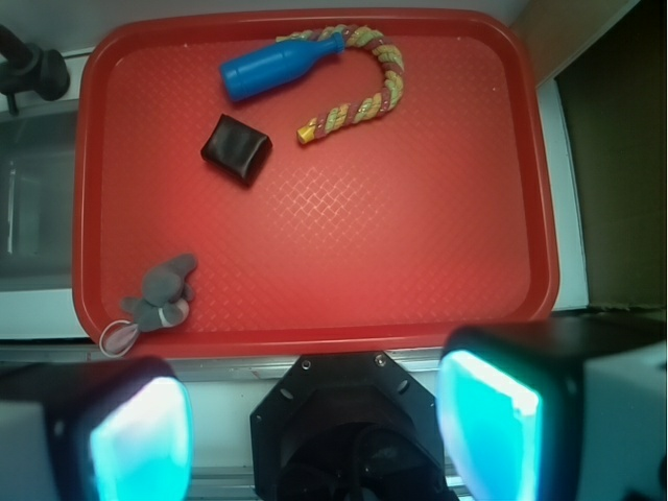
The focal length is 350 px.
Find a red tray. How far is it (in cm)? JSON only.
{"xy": [418, 261], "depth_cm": 29.8}
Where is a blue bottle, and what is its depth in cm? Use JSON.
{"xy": [275, 66], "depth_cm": 28.4}
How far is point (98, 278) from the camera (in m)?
0.29
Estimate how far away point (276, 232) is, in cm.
29.6
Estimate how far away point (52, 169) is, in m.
0.29
